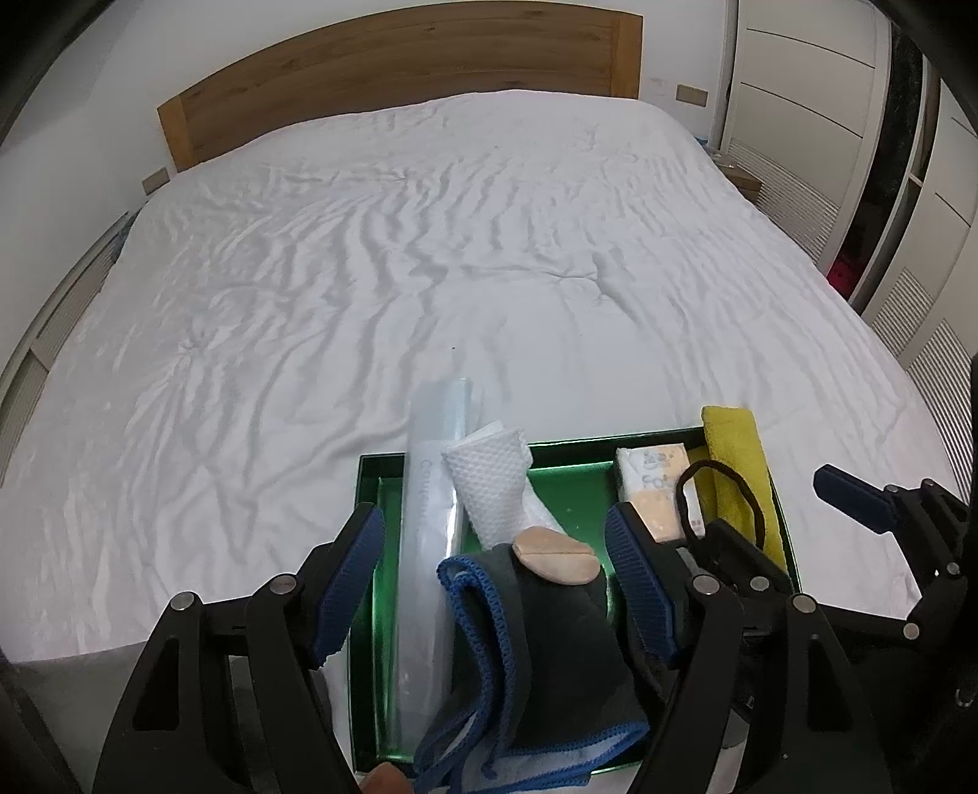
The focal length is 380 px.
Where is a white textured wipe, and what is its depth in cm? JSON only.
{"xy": [489, 482], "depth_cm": 21.7}
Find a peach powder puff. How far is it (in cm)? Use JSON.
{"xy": [556, 553], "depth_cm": 19.4}
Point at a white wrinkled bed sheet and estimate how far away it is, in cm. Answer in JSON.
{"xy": [398, 257], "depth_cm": 44.4}
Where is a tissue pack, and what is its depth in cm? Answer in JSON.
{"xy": [654, 488], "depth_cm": 22.8}
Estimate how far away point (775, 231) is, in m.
0.474
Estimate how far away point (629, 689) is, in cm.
13.9
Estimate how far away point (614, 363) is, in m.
0.325
